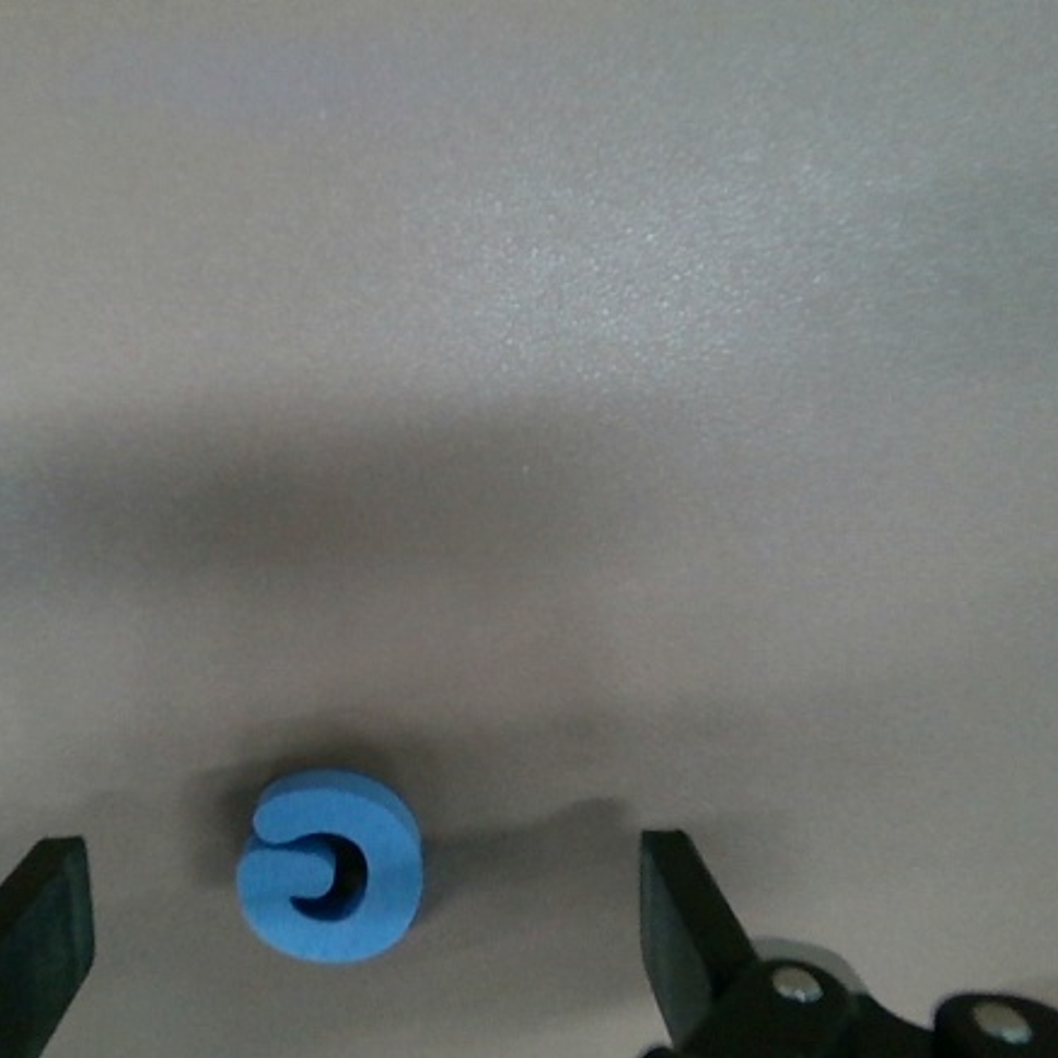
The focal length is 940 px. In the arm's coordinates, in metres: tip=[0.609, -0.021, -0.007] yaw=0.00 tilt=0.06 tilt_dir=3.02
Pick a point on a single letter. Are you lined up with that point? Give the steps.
Single letter: at (332, 865)
Going straight down, the gripper lands at: (366, 848)
Offset right in the image ≈ -0.005 m
Offset up in the image ≈ -0.001 m
Image right, in the arm's axes = (cos(yaw), sin(yaw)) = (cos(0.00), sin(0.00)) = (1.000, 0.000)
Image up, in the arm's axes = (-sin(yaw), cos(yaw)) = (0.000, 1.000)
Move = offset right · image right + offset up · image up = -0.005 · (1.000, 0.000) + (-0.001) · (0.000, 1.000) = (-0.005, -0.001) m
Target = tip + move = (0.609, -0.021) + (-0.005, -0.001) = (0.604, -0.022) m
Length of the move = √((-0.005)² + (-0.001)²) = 0.005 m
Lined up (within 0.02 m)? 0.005 < 0.02, so yes
